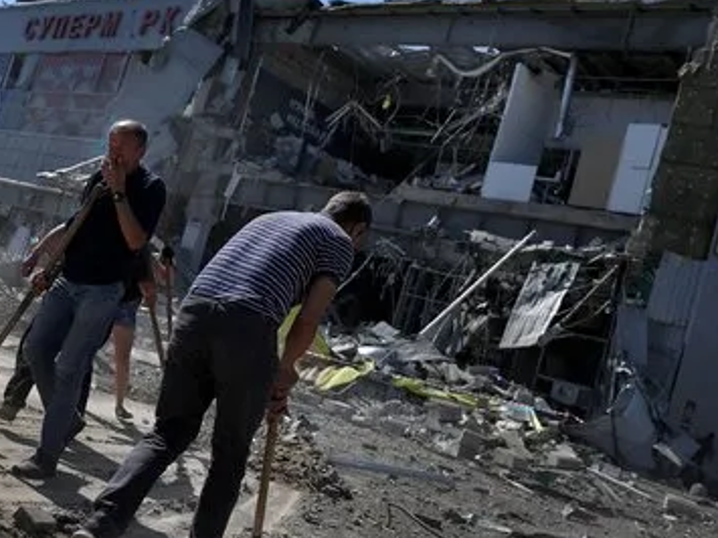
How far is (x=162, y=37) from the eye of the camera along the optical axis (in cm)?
2708

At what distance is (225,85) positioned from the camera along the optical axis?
25695mm

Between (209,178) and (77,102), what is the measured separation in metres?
7.77

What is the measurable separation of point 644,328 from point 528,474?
7.17 meters

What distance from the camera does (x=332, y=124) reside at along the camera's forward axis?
90.3ft

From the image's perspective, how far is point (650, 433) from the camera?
49.2 ft

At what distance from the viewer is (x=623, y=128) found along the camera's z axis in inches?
826

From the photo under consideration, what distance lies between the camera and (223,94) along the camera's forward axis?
2569 centimetres

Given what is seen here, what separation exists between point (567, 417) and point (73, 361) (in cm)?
1196

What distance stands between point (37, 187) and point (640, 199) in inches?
740

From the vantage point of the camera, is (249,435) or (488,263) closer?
(249,435)

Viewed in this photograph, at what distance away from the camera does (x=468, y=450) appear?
432 inches

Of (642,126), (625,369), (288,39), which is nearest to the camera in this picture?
(625,369)

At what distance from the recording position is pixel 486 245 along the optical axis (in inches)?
751

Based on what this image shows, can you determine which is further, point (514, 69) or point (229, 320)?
point (514, 69)

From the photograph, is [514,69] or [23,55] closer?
[514,69]

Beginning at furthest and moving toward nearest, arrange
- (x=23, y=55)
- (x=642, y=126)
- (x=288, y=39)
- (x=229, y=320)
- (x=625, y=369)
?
1. (x=23, y=55)
2. (x=288, y=39)
3. (x=642, y=126)
4. (x=625, y=369)
5. (x=229, y=320)

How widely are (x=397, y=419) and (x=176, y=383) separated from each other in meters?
8.94

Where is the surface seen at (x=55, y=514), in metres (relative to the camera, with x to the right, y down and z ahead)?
(-1.25, 1.02, 3.49)

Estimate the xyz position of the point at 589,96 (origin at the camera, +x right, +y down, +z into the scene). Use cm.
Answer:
(558, -422, 2187)

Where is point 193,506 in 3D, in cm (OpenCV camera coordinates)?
(-90, 129, 462)

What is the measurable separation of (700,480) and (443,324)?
5468mm

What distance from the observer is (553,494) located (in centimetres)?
1016
